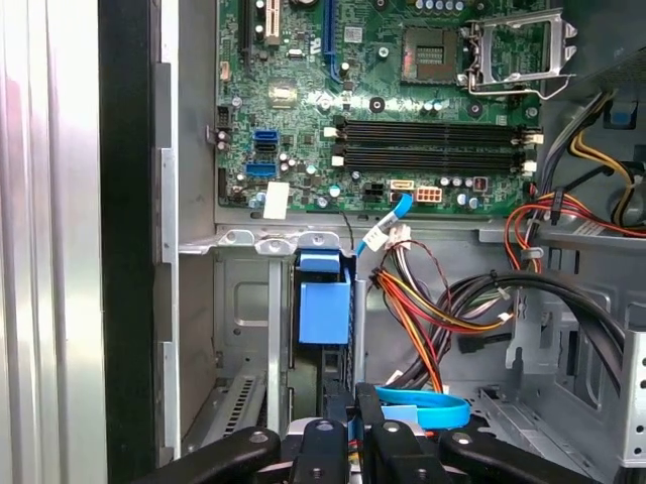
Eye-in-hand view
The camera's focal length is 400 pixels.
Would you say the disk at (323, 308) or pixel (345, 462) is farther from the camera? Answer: The disk at (323, 308).
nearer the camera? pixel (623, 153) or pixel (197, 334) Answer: Pixel (197, 334).
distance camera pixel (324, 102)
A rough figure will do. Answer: 12 inches.
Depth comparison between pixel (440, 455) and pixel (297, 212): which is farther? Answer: Pixel (297, 212).
